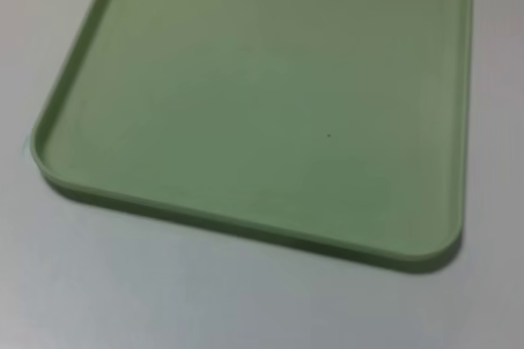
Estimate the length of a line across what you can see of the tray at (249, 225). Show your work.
True span ≈ 26.4 cm
Opposite edges: (49, 101), (466, 117)
Apparent span = √((466 - 49)² + (117 - 101)²) = 417 px
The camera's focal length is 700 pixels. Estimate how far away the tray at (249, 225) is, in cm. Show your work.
Depth = focal length × true span / apparent span = 700 × 26.4 / 417 = 44.3 cm
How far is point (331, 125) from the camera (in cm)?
44.8
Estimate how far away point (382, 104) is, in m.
0.459
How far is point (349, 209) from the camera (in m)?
0.416
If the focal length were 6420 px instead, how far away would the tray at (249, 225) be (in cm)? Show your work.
Depth = focal length × true span / apparent span = 6420 × 26.4 / 417 = 406.4 cm
